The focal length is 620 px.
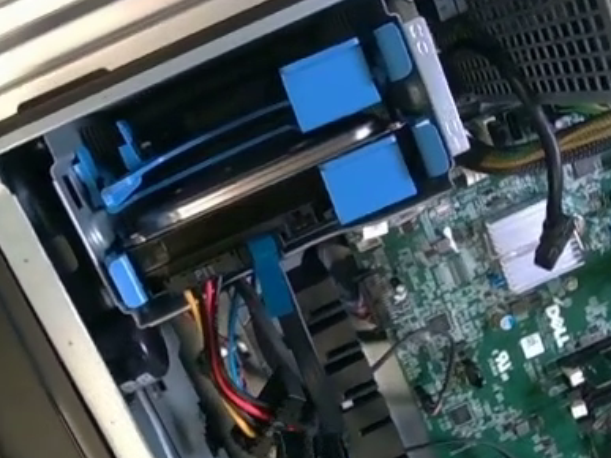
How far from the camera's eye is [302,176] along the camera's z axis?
0.660 ft

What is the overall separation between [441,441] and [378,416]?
101 mm

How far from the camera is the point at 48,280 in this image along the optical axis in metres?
0.177

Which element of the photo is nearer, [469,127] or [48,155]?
[48,155]

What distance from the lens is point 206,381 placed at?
0.862 ft

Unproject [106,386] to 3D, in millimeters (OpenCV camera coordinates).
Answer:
(-61, 48, 186)

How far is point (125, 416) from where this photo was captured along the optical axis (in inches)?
7.45

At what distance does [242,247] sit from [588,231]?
0.248 meters

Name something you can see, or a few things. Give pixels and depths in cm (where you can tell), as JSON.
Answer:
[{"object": "disk", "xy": [232, 187], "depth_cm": 20.1}, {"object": "black ribbed fan shroud", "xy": [333, 354]}]

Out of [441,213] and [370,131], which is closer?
[370,131]

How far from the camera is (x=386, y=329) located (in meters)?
0.359

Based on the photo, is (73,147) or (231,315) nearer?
(73,147)

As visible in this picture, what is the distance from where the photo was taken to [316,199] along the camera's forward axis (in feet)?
0.664

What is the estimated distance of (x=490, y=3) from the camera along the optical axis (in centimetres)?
25.6

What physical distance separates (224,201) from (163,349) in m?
0.070

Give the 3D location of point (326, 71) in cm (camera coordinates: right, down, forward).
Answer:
(0.6, -4.8, 19.0)

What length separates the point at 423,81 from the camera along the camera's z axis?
0.194 m

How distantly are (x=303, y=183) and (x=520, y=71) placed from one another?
11.5 cm
